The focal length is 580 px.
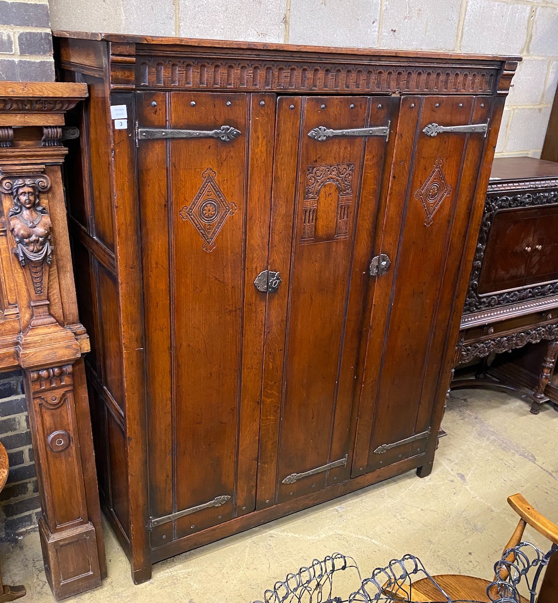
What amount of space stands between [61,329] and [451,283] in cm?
147

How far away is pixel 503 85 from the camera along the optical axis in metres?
2.07

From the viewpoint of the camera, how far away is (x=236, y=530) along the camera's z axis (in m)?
2.24

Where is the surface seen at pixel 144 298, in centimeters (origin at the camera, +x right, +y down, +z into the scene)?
(-40, -1, 171)

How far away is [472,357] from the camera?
2870 millimetres

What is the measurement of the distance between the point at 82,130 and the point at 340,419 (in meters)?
1.41

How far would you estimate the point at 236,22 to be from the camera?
2.24m

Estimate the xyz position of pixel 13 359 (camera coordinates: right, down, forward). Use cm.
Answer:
(-80, 17, 174)

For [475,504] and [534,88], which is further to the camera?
[534,88]

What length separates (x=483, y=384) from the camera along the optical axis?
3469 mm

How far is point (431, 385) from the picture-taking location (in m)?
2.50

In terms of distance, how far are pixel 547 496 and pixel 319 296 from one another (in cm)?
154

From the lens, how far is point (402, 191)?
6.61 feet

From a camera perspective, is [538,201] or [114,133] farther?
[538,201]

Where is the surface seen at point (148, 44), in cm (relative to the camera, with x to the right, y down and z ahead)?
(-33, -64, 144)

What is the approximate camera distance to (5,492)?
220 cm

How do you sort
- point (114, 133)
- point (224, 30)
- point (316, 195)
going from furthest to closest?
point (224, 30) > point (316, 195) > point (114, 133)

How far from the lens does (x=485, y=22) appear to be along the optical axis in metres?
2.86

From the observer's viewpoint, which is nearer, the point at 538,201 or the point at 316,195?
the point at 316,195

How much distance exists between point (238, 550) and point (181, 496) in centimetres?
39

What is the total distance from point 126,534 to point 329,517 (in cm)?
84

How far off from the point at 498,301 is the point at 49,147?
2122mm

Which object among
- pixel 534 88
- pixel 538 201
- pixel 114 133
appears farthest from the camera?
pixel 534 88
